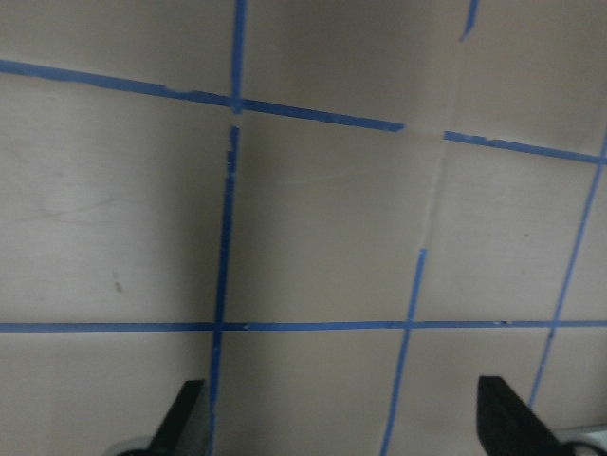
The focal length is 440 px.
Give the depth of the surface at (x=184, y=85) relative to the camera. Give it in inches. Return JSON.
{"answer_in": 15.8}
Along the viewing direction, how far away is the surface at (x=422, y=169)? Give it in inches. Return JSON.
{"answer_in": 20.5}
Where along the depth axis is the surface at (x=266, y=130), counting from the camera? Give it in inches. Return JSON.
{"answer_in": 17.5}
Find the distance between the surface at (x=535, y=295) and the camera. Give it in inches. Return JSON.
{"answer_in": 24.4}
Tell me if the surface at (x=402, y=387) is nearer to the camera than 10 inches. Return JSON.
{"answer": false}
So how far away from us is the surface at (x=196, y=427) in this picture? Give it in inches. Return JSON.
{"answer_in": 5.2}
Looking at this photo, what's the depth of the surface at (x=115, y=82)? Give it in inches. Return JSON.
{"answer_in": 14.9}
